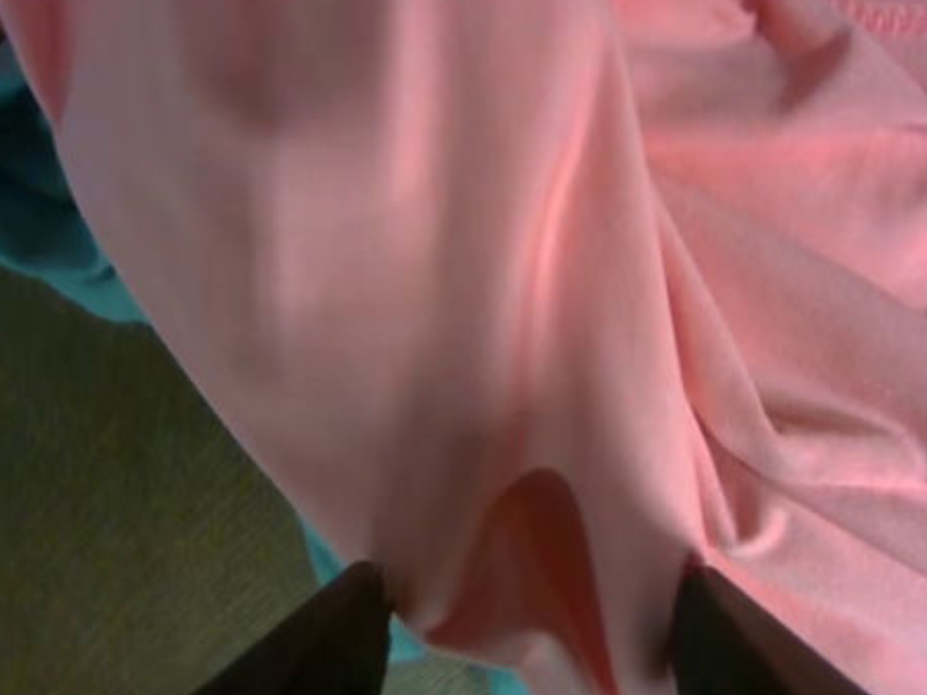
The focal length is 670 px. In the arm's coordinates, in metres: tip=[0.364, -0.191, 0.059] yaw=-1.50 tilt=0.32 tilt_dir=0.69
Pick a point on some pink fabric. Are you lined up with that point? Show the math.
Pink fabric: at (714, 251)
Spot straight below the gripper: (528, 598)
Error right in the image: about 0.024 m
Error up in the image: about 0.048 m
Image right, in the arm's axes = (cos(yaw), sin(yaw)) = (cos(-1.50), sin(-1.50)) = (0.071, -0.997)
Image up, in the arm's axes = (-sin(yaw), cos(yaw)) = (0.997, 0.071)
Move = error right * image right + error up * image up = 0.024 * (0.071, -0.997) + 0.048 * (0.997, 0.071) = (0.050, -0.021) m
Goal = tip + move = (0.364, -0.191) + (0.050, -0.021) = (0.414, -0.212) m
Length of the move = sqrt(0.050^2 + (-0.021)^2) = 0.054 m
Lined up (within 0.02 m)? 0.054 >= 0.02, so no
